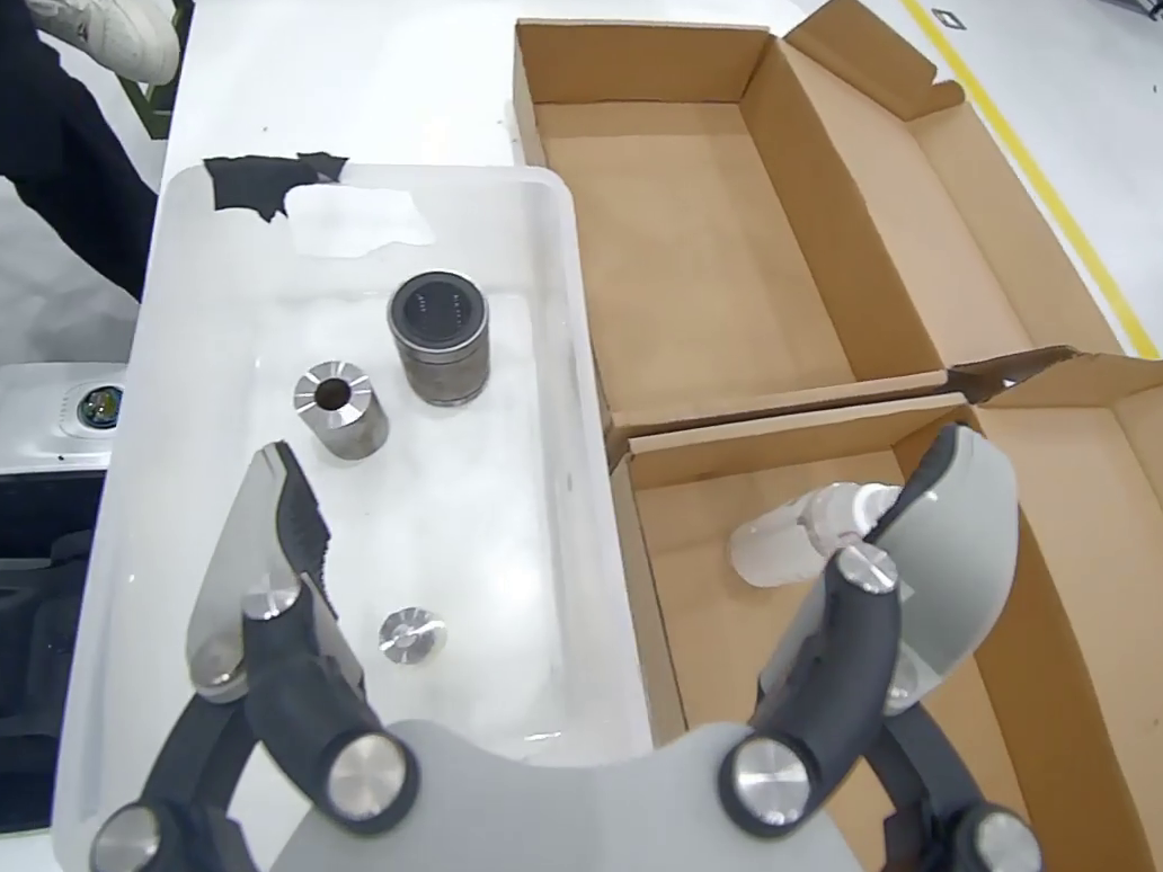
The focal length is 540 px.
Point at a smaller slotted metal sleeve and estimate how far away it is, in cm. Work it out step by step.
Position in the image: (342, 410)
Opposite edges: (312, 368), (374, 451)
Apparent size = √((374 - 312)² + (451 - 368)²) = 104 px
Physical size ≈ 5.6 cm
Distance from the camera = focal length × physical size / apparent size = 540 × 5.6 / 104 = 29.1 cm
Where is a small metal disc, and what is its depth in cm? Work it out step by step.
Position in the image: (411, 633)
Opposite edges: (379, 636), (445, 636)
Apparent size = 445 - 379 = 66 px
Physical size ≈ 2.8 cm
Distance from the camera = focal length × physical size / apparent size = 540 × 2.8 / 66 = 22.9 cm
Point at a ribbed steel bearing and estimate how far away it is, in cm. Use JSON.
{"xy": [440, 336], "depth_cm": 27.4}
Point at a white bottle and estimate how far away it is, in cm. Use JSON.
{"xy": [787, 540], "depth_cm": 25.6}
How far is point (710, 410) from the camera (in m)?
0.282
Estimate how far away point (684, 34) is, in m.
0.409
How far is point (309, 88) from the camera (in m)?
0.416
